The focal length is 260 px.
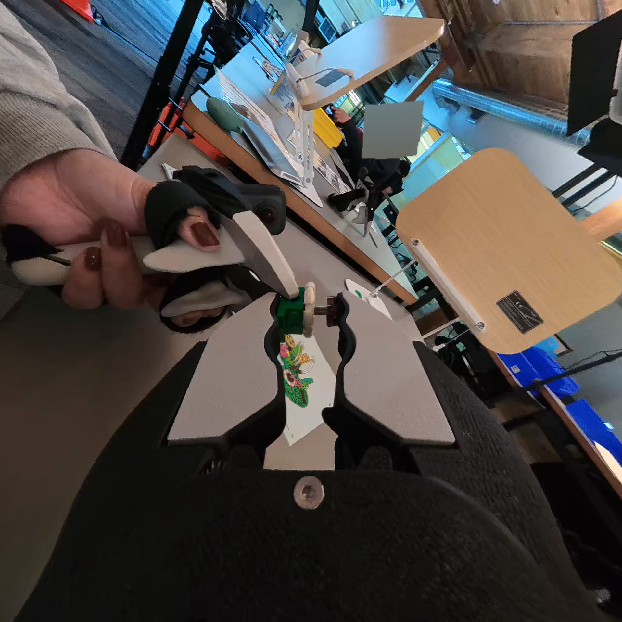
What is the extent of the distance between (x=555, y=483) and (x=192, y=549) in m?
1.929

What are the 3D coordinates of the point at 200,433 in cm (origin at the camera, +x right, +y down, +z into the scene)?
(-2.7, 3.0, 6.4)

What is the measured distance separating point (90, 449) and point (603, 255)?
0.692m

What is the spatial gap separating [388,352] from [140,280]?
15.0 centimetres

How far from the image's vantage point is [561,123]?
3151 mm

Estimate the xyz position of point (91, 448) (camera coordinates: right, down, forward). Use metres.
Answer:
(-0.126, 0.079, 0.151)

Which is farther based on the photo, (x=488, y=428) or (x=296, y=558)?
(x=488, y=428)

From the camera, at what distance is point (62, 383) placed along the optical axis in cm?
15.8

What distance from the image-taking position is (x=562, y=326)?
0.445 m

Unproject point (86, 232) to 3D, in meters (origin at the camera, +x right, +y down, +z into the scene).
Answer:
(-0.134, -0.047, 0.156)

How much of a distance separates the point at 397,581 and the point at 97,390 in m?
0.198

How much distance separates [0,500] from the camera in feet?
0.394

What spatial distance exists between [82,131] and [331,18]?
23.658ft

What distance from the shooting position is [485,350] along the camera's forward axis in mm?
1681

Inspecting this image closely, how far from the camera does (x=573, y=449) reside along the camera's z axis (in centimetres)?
128.6

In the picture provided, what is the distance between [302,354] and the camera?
33.7 centimetres

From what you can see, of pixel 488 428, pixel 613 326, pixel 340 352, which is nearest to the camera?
pixel 488 428

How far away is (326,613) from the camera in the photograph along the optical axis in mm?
37

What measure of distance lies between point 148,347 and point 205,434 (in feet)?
0.572

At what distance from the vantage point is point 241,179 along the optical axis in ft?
1.740

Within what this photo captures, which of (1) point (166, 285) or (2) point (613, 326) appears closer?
(1) point (166, 285)

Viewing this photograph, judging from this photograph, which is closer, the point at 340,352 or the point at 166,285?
the point at 340,352

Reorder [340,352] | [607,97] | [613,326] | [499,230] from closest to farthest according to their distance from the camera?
1. [340,352]
2. [499,230]
3. [607,97]
4. [613,326]
